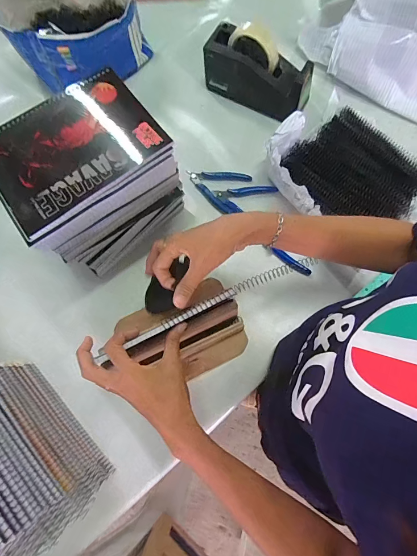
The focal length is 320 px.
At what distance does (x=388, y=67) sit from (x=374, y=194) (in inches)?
9.66

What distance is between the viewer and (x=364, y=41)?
56.2 cm

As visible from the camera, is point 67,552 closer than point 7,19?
Yes

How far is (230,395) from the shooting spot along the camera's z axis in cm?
49.8

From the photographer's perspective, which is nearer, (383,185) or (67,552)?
(67,552)

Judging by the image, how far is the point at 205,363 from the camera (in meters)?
0.508

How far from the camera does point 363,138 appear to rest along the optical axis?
58.6cm

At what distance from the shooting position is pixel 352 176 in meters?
0.558

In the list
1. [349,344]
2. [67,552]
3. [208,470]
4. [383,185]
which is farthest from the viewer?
[383,185]

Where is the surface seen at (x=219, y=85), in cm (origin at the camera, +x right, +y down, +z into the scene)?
(2.4, -37.2, 61.7)

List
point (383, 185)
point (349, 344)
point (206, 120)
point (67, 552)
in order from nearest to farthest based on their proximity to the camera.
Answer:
point (349, 344) < point (67, 552) < point (383, 185) < point (206, 120)

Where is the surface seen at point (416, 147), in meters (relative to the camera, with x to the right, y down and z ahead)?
(0.393, -0.247, 0.578)

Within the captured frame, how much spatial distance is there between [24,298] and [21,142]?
27.9cm

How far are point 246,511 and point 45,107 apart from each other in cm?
51.5

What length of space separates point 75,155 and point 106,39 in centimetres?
31.2

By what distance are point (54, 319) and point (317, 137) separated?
0.576 m

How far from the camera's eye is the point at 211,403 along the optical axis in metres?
0.494

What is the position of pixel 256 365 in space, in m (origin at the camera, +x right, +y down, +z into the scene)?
(0.079, 0.140, 0.507)

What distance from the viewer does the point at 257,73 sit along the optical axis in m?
0.560

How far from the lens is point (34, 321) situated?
55.7 cm

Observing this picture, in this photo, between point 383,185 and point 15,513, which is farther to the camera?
point 383,185

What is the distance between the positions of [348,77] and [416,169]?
221 mm

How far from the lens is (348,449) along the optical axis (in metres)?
0.233
